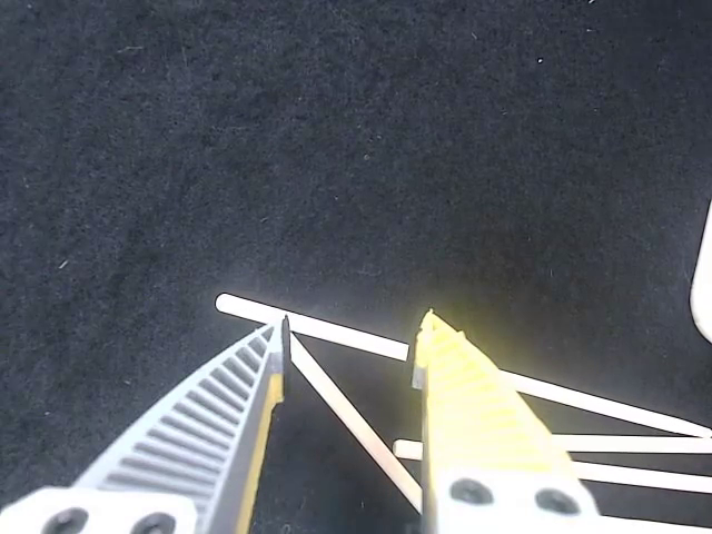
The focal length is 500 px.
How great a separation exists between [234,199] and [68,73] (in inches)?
2.55

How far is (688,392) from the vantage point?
19.7 cm

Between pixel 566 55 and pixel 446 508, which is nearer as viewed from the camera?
pixel 446 508

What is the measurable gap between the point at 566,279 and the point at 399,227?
6.8cm

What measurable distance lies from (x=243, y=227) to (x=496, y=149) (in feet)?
0.326

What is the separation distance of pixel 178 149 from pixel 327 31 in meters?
0.069

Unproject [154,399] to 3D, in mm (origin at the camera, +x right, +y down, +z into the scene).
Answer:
(-58, 43, 156)

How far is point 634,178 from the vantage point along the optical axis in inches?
7.99

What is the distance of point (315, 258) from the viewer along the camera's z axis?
0.172 m

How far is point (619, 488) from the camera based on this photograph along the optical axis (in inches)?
7.30

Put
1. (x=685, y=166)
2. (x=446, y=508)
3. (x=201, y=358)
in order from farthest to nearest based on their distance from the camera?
(x=685, y=166) > (x=201, y=358) > (x=446, y=508)

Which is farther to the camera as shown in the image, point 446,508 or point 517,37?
point 517,37

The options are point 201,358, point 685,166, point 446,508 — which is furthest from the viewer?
point 685,166

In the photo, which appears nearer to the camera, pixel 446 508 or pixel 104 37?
pixel 446 508

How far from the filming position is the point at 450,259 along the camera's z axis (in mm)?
182

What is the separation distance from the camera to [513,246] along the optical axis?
0.188 m

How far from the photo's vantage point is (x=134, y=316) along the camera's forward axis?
0.158 m

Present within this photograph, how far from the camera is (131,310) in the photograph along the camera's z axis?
0.518ft

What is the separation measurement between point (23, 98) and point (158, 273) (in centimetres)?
6.8

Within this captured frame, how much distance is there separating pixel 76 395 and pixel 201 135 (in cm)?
9.0

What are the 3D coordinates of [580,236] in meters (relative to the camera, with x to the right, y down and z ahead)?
(0.091, -0.009, 0.195)

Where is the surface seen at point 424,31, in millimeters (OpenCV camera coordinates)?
(30, -86, 191)

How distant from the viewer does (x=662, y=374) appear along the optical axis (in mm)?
195
